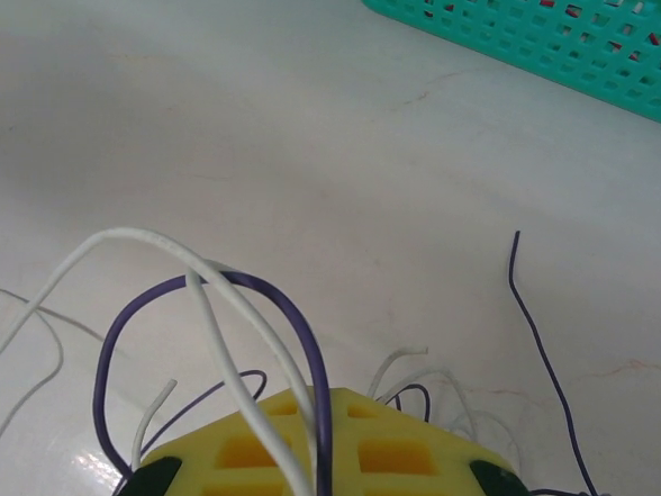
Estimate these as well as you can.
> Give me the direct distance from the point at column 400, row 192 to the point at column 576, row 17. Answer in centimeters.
I get 10.2cm.
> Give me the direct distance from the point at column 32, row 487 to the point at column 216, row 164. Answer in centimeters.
I get 17.9cm.
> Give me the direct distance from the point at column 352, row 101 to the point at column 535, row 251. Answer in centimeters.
I get 12.3cm.
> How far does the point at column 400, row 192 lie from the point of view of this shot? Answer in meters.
Depth: 0.226m.
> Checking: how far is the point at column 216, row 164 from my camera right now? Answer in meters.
The point at column 216, row 164 sits about 0.240m away.
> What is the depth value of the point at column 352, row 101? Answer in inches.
9.6in.
